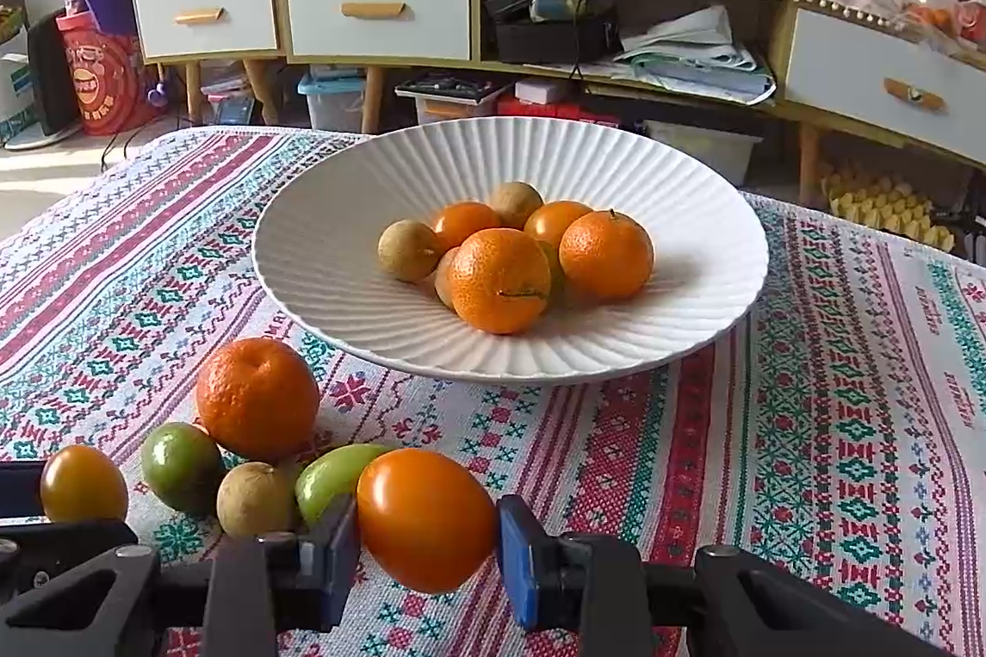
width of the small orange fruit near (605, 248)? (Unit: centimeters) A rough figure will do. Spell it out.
Four centimetres.
